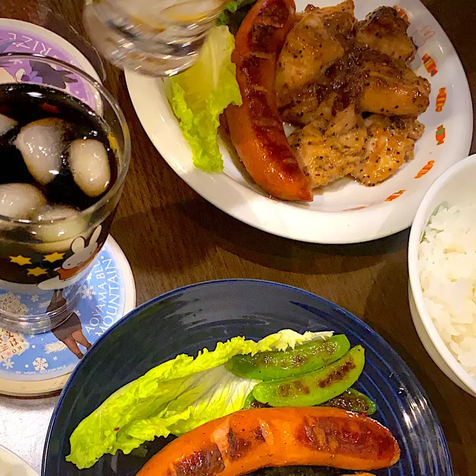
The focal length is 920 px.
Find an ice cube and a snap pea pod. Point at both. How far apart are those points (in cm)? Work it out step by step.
Ice cube: at (42, 147), depth ≈ 41.1 cm
Snap pea pod: at (290, 360), depth ≈ 49.3 cm
Offset across the image ≈ 15.2 cm
Depth offset = 49.3 - 41.1 = 8.2 cm
Distance = √(offset across the image² + depth offset²) = √(15.2² + 8.2²) = 17.3 cm
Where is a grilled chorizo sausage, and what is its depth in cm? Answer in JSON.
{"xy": [247, 455], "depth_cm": 46.0}
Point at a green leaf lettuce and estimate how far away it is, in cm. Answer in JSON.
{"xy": [172, 399], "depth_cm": 48.9}
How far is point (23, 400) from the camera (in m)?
0.47
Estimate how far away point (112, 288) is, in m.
0.49
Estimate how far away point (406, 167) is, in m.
0.56
